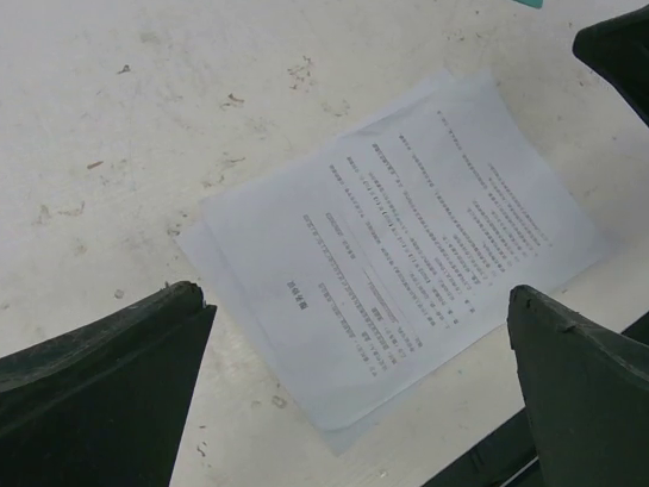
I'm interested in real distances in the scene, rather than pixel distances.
<question>Measure the straight-line distance from pixel (339, 37) to pixel (62, 264).</question>
<answer>12.3 in or so.</answer>
<question>Pixel (472, 342) — depth?</question>
<answer>Around 16.2 in.</answer>
<question>Depth of pixel (269, 118) from the viewer?</question>
<answer>Close to 18.0 in.</answer>
<question>Less than 9.4 in between the lens and pixel (555, 335)? (yes/no)</question>
<answer>Yes.</answer>
<question>Which of these two is further from the camera: pixel (613, 50), pixel (212, 194)?</question>
<answer>That's pixel (212, 194).</answer>
<question>Let me know whether pixel (339, 37) is farther from the camera than 10 in. (yes/no)</question>
<answer>Yes.</answer>
<question>From the camera, how far is pixel (62, 264)?</question>
<answer>Depth: 16.0 in.</answer>
